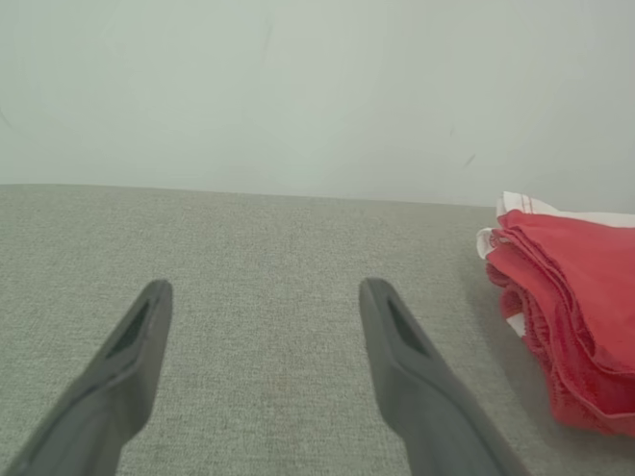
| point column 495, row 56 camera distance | 59 centimeters |
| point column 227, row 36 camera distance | 54 centimeters |
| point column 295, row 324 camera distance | 27 centimeters |
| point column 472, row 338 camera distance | 28 centimeters |
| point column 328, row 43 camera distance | 56 centimeters |
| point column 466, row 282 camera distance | 33 centimeters |
